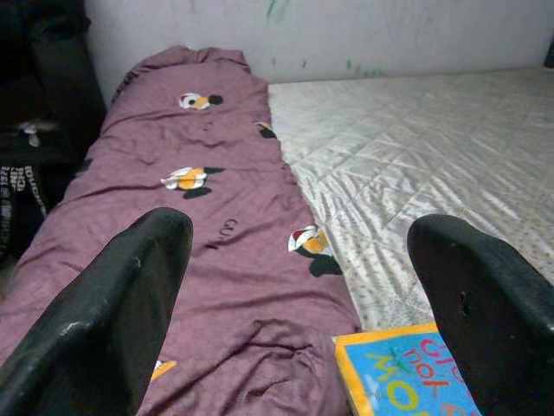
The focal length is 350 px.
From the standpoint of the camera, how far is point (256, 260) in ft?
1.74

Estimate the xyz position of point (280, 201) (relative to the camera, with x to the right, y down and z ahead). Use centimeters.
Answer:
(0.0, -1.4, 65.6)

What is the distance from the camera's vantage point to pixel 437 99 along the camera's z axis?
1189 mm

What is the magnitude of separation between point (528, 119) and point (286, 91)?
76.8 centimetres

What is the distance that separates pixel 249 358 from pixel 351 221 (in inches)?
13.64

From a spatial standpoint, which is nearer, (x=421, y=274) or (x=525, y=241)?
(x=421, y=274)

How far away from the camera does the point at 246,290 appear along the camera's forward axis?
1.573 ft

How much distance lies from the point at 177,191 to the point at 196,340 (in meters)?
0.37

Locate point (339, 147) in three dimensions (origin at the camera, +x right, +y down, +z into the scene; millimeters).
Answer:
(151, -155, 892)

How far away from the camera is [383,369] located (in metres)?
0.38

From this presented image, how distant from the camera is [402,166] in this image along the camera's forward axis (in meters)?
0.80

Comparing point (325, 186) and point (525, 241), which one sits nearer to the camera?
point (525, 241)

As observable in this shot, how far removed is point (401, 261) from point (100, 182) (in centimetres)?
60.7

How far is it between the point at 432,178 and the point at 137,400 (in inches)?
30.69

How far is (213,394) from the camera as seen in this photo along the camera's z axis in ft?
1.10

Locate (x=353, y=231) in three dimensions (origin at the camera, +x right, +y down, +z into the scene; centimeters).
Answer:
(12.8, 3.9, 61.5)

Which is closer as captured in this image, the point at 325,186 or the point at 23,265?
the point at 23,265

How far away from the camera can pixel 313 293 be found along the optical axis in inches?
18.31

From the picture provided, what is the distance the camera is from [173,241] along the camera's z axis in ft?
0.29

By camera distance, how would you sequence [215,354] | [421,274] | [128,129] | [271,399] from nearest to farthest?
[421,274]
[271,399]
[215,354]
[128,129]

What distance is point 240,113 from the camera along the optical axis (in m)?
1.01

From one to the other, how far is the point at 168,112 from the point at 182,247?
1005 millimetres

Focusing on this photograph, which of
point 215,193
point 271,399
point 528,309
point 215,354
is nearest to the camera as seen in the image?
point 528,309
